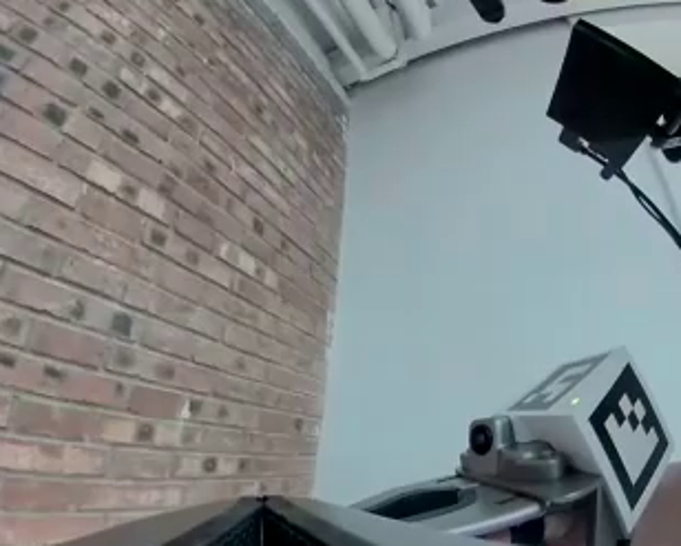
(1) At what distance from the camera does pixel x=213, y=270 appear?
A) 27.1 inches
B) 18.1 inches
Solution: A
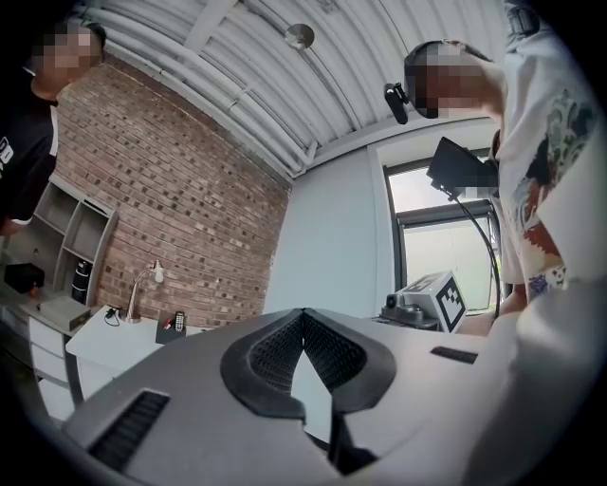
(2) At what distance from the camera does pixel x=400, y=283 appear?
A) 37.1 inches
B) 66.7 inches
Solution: A
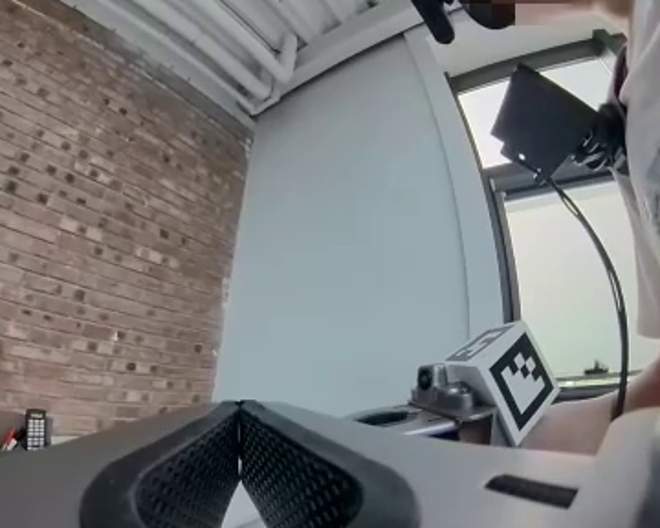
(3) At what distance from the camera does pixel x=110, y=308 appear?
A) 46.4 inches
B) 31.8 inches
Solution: B
